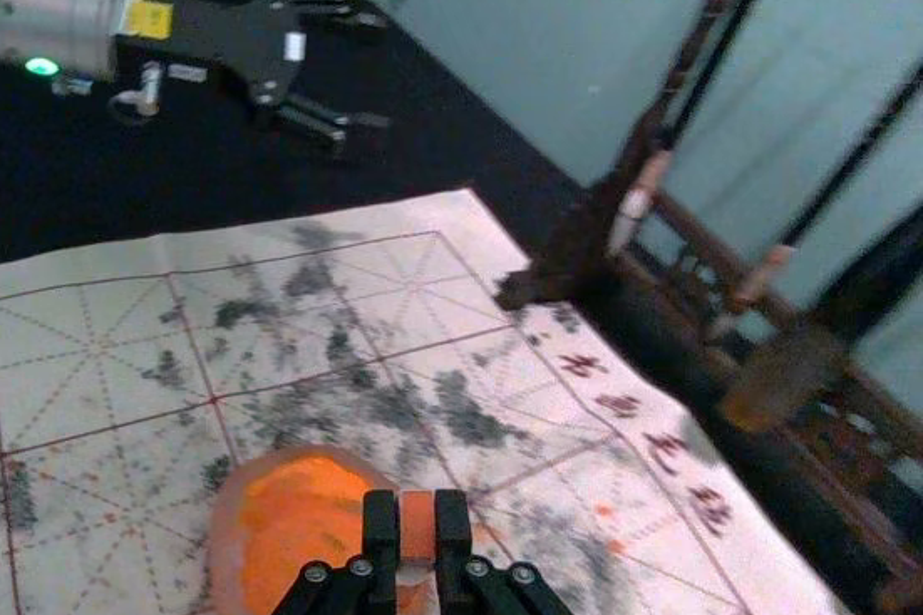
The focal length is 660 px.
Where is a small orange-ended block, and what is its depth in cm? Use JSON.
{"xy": [417, 503], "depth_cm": 15.4}
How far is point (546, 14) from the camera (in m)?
0.579
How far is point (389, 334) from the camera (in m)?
0.401
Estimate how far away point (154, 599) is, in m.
0.268
